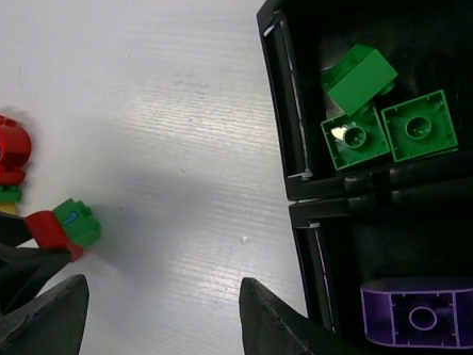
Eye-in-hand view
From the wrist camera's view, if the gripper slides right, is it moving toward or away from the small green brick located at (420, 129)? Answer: Toward.
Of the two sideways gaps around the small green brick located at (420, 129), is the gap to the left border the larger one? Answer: Yes.
